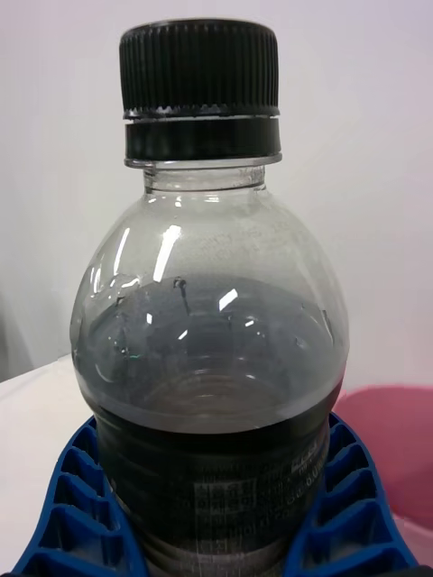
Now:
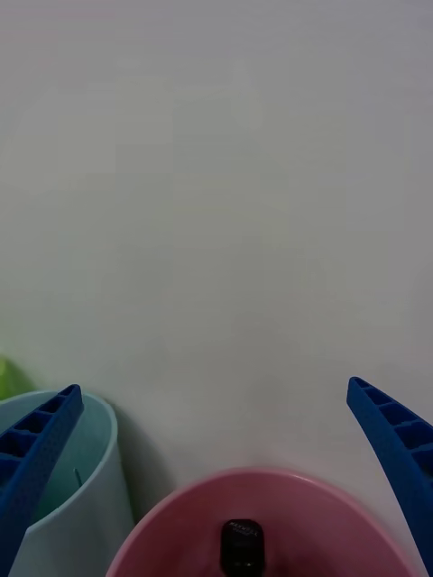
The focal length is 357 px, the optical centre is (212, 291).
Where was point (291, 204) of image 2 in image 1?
out of view
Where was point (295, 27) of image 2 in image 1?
out of view
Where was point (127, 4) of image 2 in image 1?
[347, 68]
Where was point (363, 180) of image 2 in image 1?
out of view
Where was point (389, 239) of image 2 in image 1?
out of view
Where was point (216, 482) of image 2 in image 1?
[378, 394]
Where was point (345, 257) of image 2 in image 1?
out of view
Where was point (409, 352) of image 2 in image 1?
out of view
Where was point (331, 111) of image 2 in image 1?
out of view
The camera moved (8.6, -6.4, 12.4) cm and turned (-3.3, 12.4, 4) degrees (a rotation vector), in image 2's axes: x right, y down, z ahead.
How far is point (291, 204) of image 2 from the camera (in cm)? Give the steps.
Match in image 1: out of view, so can't triangulate
Estimated depth ≈ 18.7 cm
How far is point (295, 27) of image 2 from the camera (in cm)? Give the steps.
Match in image 1: out of view, so can't triangulate
Estimated depth ≈ 16.0 cm
